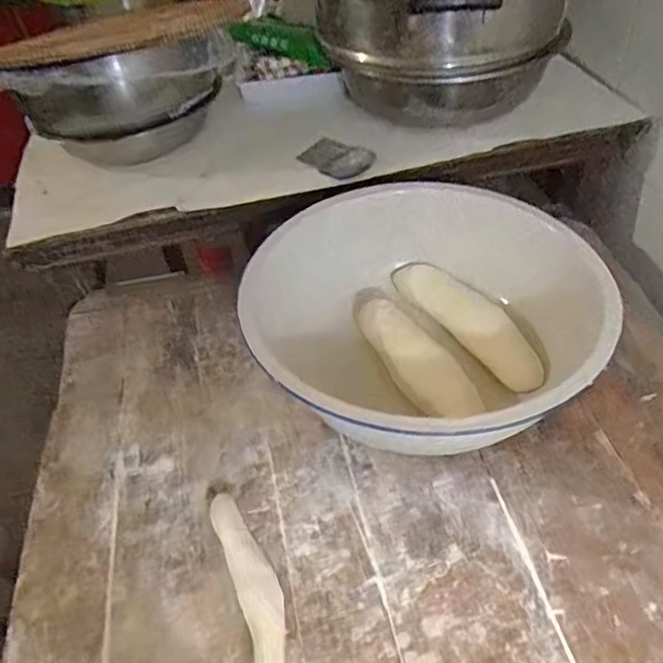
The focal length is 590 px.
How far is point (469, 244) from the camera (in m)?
0.60
